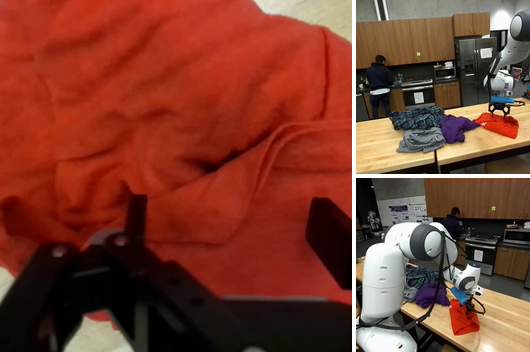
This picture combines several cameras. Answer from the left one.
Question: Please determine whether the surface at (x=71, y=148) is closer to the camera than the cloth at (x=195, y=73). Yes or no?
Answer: no

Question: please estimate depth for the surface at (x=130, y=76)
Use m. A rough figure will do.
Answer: roughly 0.16 meters

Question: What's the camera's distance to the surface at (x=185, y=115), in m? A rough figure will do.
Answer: roughly 0.16 meters

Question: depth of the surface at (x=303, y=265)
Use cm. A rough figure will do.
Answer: roughly 18 centimeters

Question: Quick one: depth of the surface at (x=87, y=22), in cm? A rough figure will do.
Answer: roughly 16 centimeters

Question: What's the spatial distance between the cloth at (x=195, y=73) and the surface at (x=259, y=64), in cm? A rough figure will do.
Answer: roughly 3 centimeters

